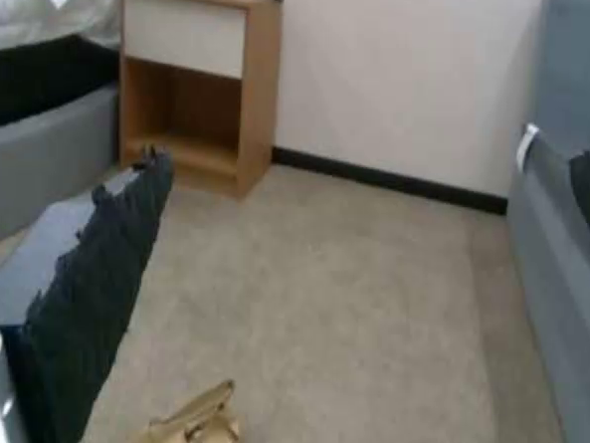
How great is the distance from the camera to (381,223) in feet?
4.74

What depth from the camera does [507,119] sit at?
4.987 ft

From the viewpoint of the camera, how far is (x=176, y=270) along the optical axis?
1.14 metres

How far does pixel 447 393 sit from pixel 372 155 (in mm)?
879

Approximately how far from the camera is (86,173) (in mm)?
1394

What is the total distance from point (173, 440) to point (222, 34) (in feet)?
2.95

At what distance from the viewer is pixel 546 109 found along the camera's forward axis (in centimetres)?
133.6

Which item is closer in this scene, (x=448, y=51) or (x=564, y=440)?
(x=564, y=440)

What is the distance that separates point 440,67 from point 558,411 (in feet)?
3.17

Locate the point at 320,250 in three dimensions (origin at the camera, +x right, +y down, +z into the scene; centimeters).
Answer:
(7.1, 5.6, 128.6)

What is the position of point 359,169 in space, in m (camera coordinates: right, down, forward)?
(0.230, -0.137, 1.693)

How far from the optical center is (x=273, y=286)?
112.5cm

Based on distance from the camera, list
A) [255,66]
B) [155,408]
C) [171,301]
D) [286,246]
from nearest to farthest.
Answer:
[155,408], [171,301], [286,246], [255,66]

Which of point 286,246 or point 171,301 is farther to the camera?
point 286,246

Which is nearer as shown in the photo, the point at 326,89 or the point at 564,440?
the point at 564,440

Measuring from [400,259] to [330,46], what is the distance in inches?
25.44

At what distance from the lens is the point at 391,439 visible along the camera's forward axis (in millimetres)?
796

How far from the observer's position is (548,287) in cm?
91.9

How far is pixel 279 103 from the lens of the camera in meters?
1.73

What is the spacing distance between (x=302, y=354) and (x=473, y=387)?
1.067ft

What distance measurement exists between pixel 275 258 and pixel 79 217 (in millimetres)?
1133

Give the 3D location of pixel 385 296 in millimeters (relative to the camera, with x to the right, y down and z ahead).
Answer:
(215, 131, 1140)

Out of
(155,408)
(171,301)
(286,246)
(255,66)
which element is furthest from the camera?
(255,66)
